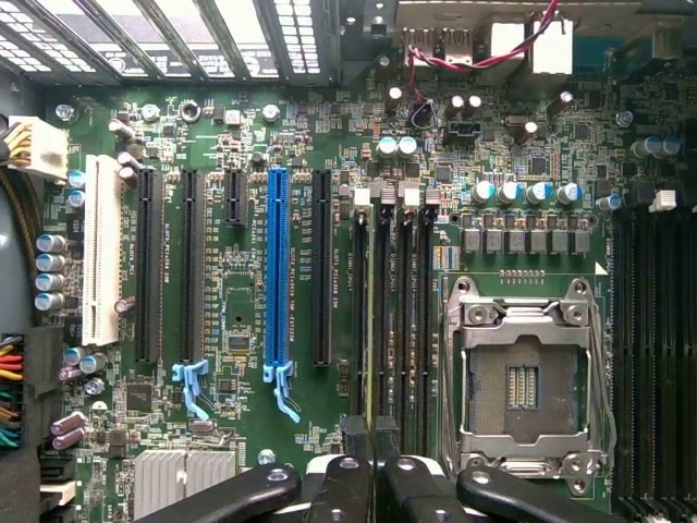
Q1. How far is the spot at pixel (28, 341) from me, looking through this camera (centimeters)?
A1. 18.3 cm

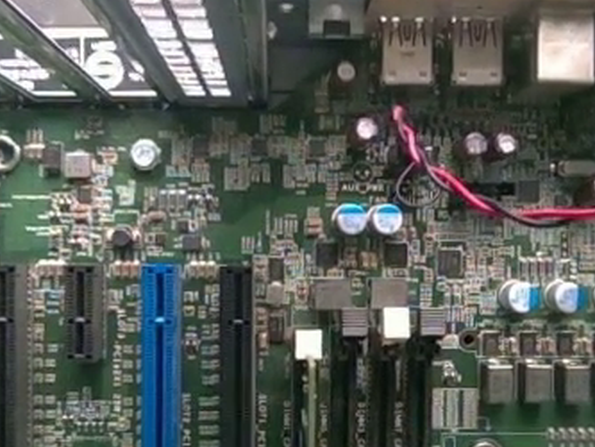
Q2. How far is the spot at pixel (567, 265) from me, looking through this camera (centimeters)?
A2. 19.5 cm

